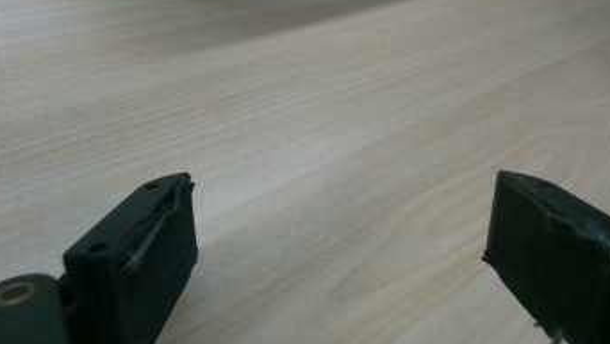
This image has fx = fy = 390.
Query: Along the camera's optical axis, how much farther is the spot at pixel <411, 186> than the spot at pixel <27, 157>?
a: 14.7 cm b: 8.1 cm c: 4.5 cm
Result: c
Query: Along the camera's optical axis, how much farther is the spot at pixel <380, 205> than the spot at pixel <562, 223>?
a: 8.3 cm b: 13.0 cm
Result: a
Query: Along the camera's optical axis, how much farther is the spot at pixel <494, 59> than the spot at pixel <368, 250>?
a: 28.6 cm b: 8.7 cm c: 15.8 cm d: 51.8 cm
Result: b
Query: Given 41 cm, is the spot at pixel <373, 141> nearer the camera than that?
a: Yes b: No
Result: a
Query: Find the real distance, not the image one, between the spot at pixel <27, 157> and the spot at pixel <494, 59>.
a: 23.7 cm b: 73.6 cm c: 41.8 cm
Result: a
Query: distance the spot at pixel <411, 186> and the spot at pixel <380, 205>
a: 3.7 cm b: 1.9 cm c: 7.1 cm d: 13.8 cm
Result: b
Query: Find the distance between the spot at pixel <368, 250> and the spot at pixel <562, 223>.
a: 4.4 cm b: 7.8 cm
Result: b
